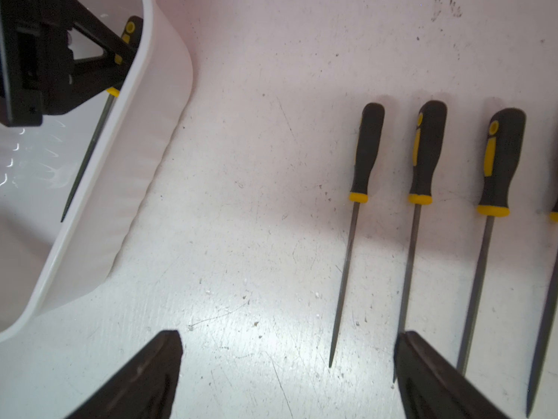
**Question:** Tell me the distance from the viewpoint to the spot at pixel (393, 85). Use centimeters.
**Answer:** Roughly 17.4cm.

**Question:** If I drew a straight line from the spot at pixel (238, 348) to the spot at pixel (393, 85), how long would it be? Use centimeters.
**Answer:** roughly 21.8cm

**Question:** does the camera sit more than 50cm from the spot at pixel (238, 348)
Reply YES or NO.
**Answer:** NO

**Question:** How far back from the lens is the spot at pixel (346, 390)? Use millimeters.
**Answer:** It's about 181mm away.

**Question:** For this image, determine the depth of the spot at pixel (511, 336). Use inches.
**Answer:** Roughly 6.2in from the viewpoint.

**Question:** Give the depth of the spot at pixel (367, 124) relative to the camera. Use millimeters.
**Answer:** Looks like 161mm.

